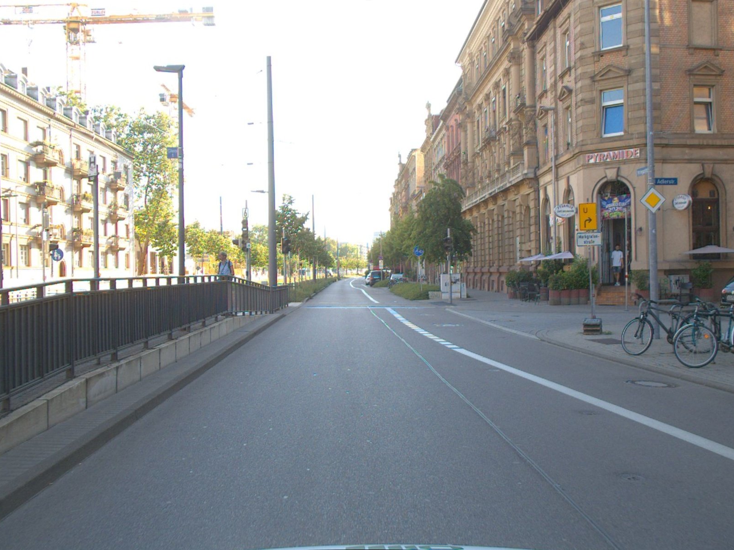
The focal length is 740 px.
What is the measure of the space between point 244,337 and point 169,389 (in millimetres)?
6725

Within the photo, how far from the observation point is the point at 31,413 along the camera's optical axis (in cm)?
614

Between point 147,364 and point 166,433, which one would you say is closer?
point 166,433

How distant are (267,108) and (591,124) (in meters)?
13.6

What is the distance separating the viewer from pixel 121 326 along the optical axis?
9.15m

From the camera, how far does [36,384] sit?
21.3ft

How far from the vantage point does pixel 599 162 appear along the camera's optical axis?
31.1 metres

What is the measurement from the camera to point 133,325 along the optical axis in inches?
378

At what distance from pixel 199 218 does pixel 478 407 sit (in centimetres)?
6006

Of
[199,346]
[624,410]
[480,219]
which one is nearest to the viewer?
[624,410]

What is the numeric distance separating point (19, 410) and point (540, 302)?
2820 centimetres

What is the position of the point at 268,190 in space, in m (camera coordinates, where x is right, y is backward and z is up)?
(-3.98, -29.85, 3.26)

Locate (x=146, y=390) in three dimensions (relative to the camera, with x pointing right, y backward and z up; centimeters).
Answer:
(-258, -867, -129)

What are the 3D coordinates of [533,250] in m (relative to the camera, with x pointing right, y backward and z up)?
(9.08, -40.47, 1.31)

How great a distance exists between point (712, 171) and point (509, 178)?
582 inches

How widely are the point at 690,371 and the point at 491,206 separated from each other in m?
41.3

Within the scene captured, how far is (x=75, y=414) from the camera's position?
7.17 m

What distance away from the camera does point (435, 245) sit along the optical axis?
44.7 meters

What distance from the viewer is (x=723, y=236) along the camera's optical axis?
3087 cm

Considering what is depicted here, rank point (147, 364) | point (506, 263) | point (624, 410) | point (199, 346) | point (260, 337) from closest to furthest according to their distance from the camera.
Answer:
point (624, 410) → point (147, 364) → point (199, 346) → point (260, 337) → point (506, 263)

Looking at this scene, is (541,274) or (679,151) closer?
(679,151)

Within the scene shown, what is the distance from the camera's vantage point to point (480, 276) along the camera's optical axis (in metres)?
57.1

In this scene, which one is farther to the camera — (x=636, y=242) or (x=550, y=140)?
(x=550, y=140)
